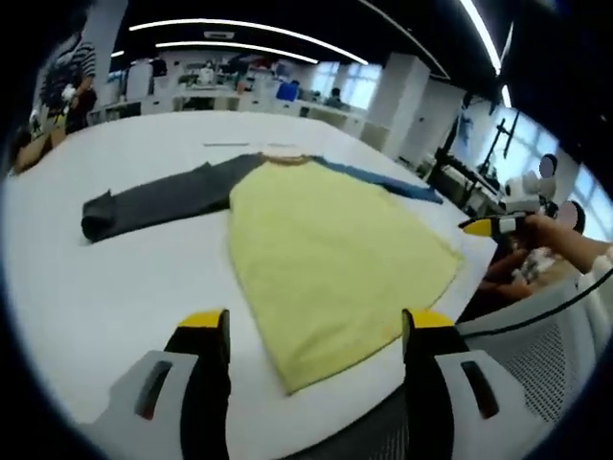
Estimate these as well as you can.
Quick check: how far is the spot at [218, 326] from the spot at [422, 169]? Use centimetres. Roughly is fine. Estimated: 268 cm.
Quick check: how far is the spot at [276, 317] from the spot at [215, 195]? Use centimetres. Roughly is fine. Estimated: 20 cm.
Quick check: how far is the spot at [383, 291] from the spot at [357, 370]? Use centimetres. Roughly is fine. Estimated: 10 cm.
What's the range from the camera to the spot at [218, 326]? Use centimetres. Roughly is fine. It's roughly 8 cm from the lens.
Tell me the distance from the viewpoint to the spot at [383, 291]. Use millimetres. 218 mm from the camera.
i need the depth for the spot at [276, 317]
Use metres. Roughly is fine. It's roughly 0.16 m from the lens.
